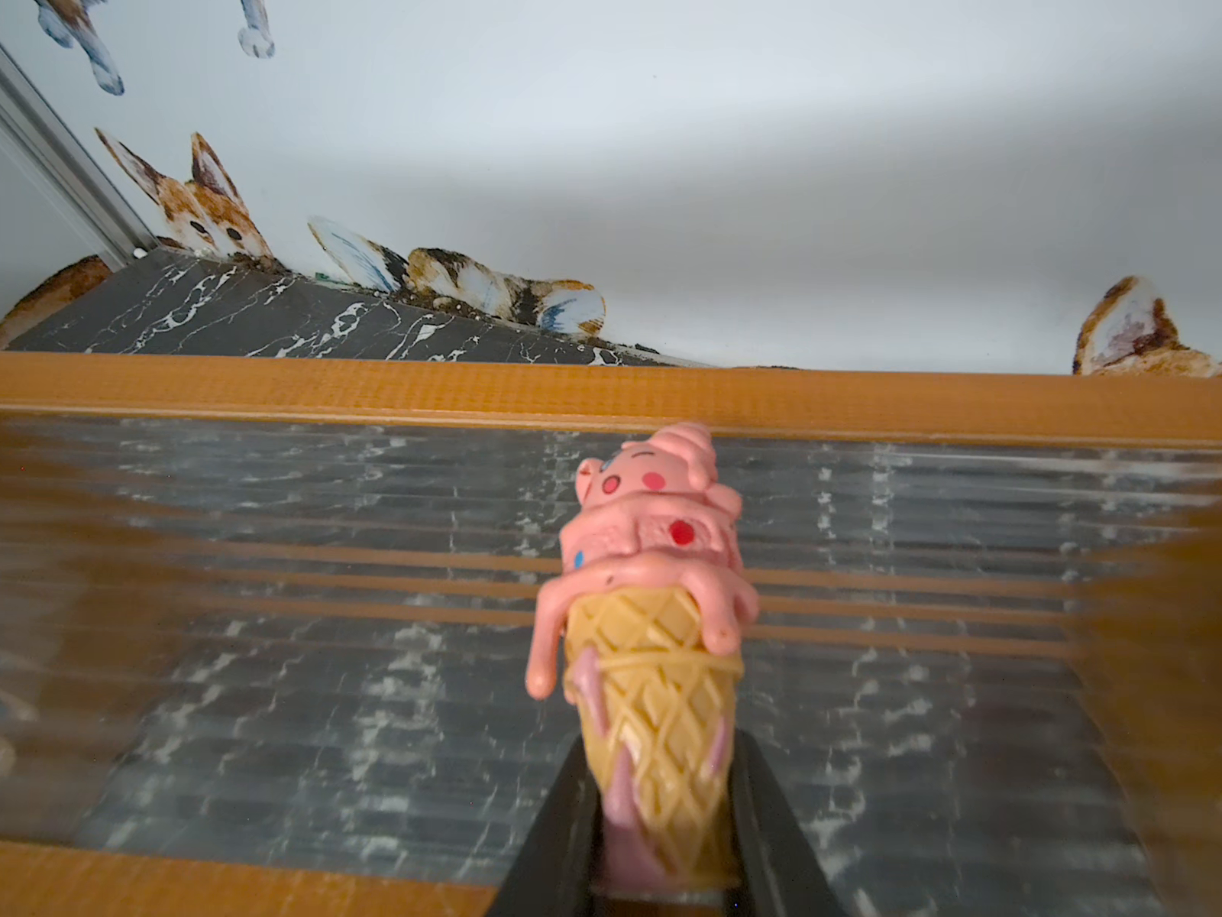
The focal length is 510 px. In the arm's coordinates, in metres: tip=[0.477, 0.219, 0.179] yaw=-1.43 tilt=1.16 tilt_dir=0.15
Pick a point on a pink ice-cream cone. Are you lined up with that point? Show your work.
Pink ice-cream cone: at (654, 634)
Spot straight below the gripper: (670, 757)
Error right in the image ~ -0.001 m
Error up in the image ~ 0.008 m
Image right, in the arm's axes = (cos(yaw), sin(yaw)) = (cos(-1.43), sin(-1.43)) = (0.140, -0.990)
Image up, in the arm's axes = (-sin(yaw), cos(yaw)) = (0.990, 0.140)
Move = error right * image right + error up * image up = -0.001 * (0.140, -0.990) + 0.008 * (0.990, 0.140) = (0.008, 0.002) m
Target = tip + move = (0.477, 0.219) + (0.008, 0.002) = (0.485, 0.221) m
Distance to move = sqrt(0.008**2 + 0.002**2) = 0.008 m
Lined up (within 0.02 m)? 0.008 < 0.02, so yes
